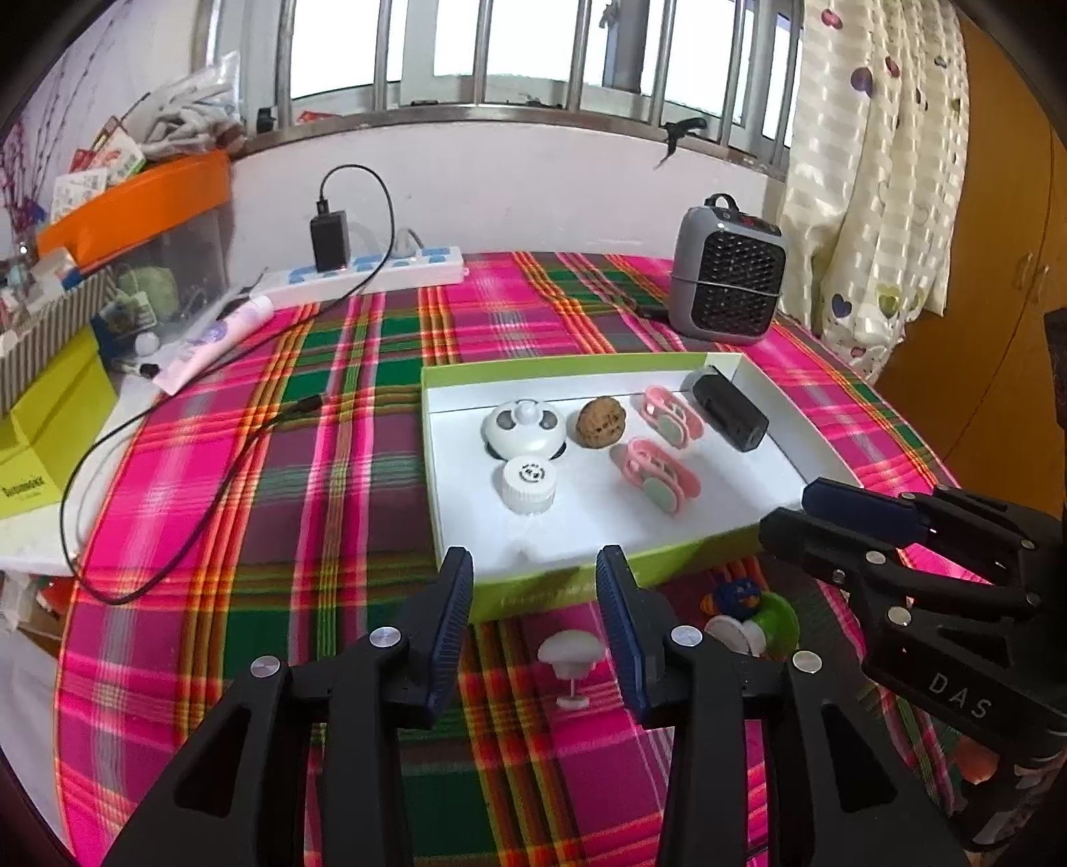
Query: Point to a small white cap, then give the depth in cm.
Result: column 529, row 485, 19.5 cm
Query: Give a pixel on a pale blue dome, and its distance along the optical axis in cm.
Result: I don't see the pale blue dome anywhere in the frame.
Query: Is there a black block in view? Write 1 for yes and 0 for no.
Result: 1
